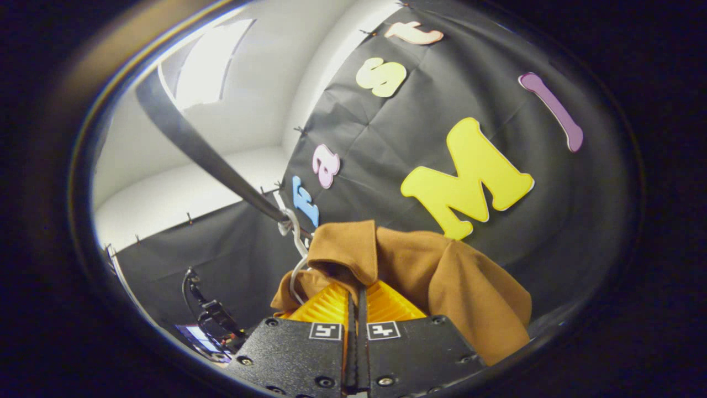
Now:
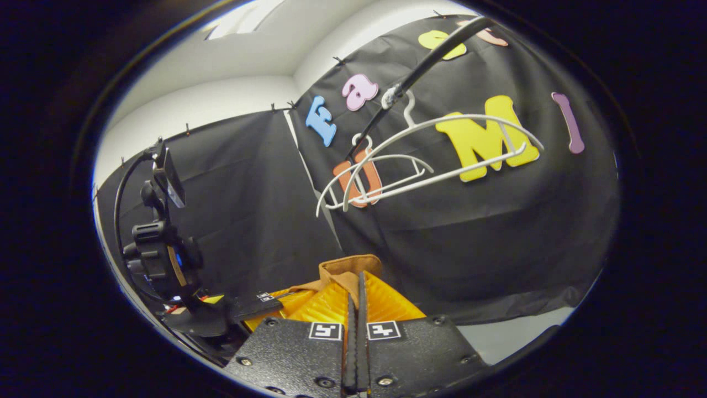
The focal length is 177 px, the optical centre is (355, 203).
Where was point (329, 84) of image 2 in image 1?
[301, 160]
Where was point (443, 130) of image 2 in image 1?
[410, 194]
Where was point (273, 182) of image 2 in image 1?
[276, 265]
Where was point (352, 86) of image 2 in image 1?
[318, 161]
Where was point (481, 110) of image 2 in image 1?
[446, 152]
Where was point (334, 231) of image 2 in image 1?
hidden
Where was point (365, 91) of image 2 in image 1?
[330, 165]
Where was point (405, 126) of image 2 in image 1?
[375, 197]
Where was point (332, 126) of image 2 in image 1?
[314, 207]
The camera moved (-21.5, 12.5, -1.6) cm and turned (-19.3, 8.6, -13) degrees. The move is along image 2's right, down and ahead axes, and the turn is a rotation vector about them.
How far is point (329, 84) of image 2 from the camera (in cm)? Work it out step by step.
Same point in image 1: (301, 160)
Lens distortion: too large to triangulate
Depth by eye ≈ 87.5 cm
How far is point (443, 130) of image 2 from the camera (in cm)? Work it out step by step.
Same point in image 1: (410, 194)
Lens distortion: too large to triangulate
Depth by eye ≈ 57.4 cm
